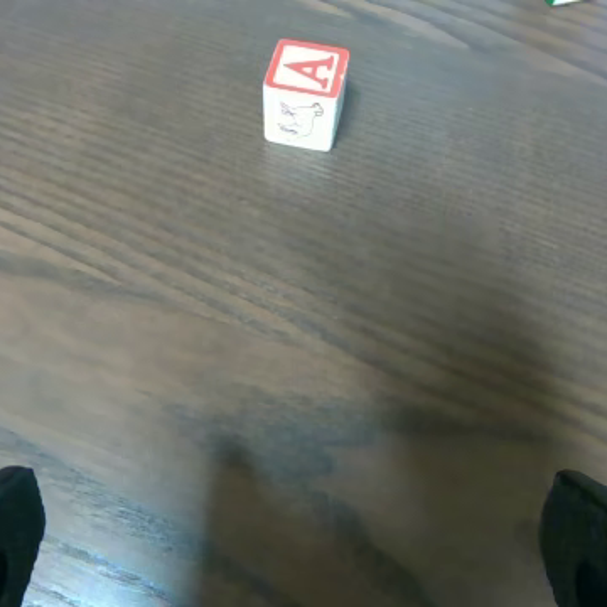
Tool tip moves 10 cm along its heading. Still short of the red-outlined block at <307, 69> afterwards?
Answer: Yep.
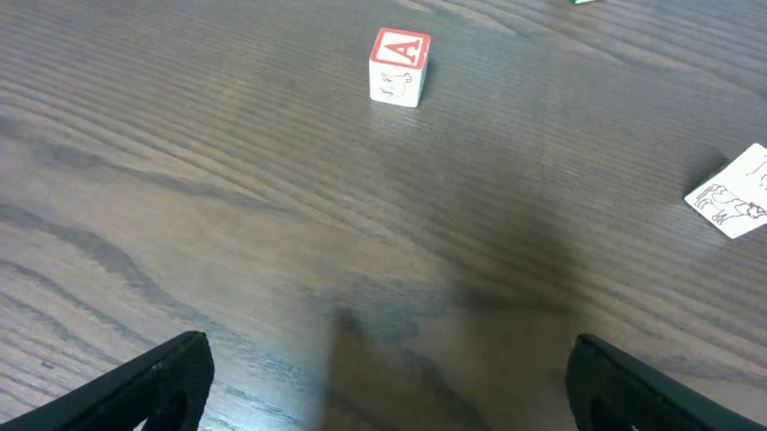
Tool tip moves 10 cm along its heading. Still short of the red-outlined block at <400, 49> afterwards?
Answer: Yep.
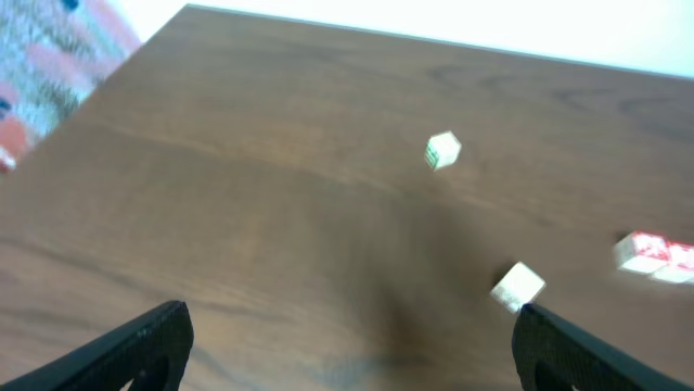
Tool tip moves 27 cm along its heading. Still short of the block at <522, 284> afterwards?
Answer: Nope.
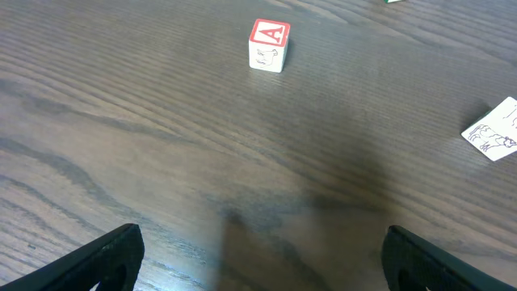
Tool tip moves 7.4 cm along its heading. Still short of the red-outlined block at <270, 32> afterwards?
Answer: Yep.
